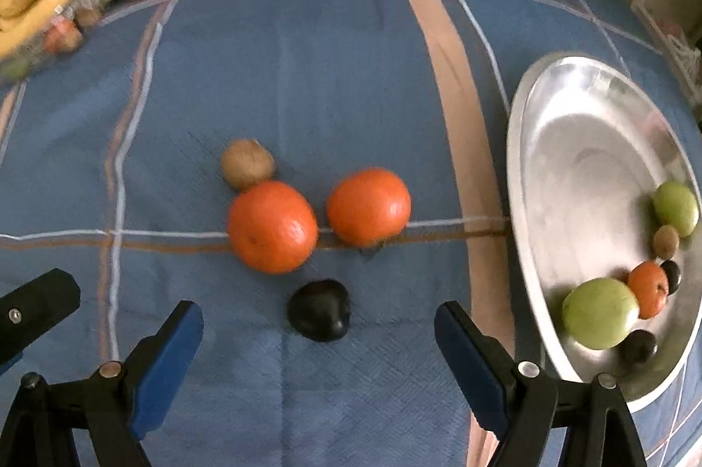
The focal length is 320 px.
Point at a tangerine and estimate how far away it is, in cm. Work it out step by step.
Location: (271, 221)
Edges: (247, 189), (296, 268)
Size in the image = sqrt((296 - 247)^2 + (268 - 189)^2) = 93 px
True size ≈ 3.8 cm
Depth = focal length * true size / size in the image = 320 * 3.8 / 93 = 13.1 cm
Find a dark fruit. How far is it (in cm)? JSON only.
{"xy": [319, 306], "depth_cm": 12.6}
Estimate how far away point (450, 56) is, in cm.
16.8
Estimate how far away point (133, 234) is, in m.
0.158
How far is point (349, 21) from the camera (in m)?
0.182
